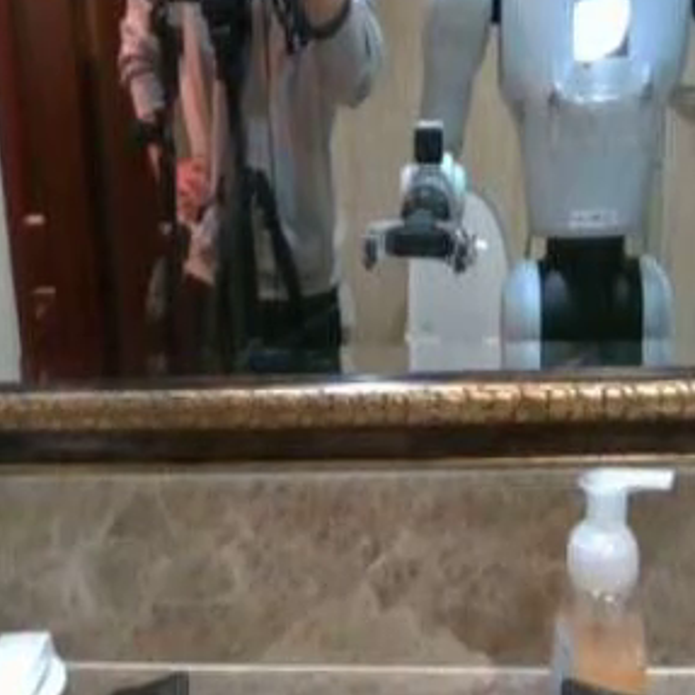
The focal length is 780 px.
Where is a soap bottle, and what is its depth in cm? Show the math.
Pixel: (599, 628)
Opposite edges: (555, 618), (642, 629)
Apparent span = √((642 - 555)² + (629 - 618)²) = 88 px
True span ≈ 4.4 cm
Depth = focal length × true span / apparent span = 780 × 4.4 / 88 = 39.0 cm
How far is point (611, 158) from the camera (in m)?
0.97
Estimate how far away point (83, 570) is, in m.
0.54
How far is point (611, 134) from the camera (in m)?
0.96
